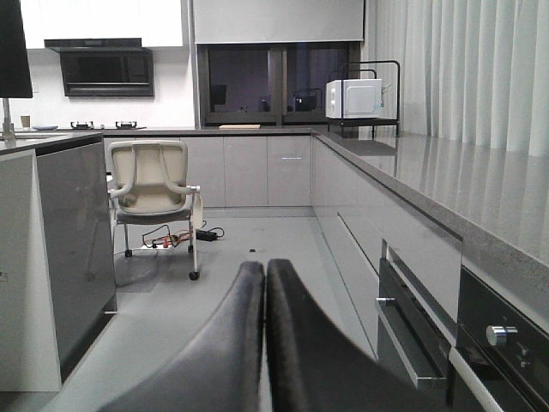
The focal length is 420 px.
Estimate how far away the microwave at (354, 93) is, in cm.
257.4
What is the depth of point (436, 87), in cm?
266.0
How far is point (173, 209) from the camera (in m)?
2.595
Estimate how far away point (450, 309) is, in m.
0.885
